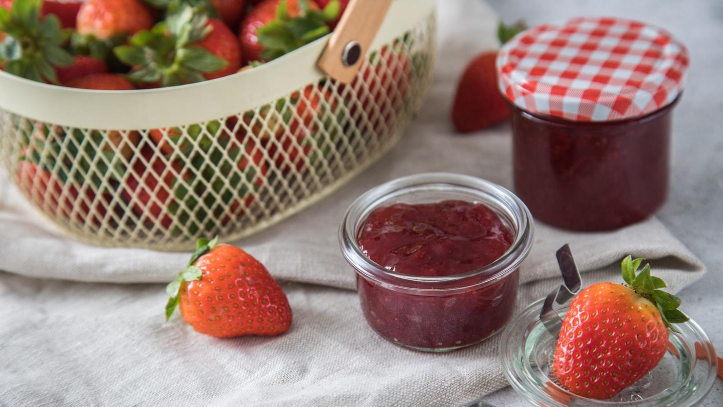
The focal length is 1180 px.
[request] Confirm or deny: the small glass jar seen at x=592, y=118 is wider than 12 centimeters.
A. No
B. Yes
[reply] A. No
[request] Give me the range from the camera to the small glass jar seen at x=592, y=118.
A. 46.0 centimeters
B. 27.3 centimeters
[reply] A. 46.0 centimeters
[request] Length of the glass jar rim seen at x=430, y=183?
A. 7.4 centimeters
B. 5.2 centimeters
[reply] A. 7.4 centimeters
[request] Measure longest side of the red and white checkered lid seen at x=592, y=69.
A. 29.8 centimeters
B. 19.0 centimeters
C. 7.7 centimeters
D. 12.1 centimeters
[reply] C. 7.7 centimeters
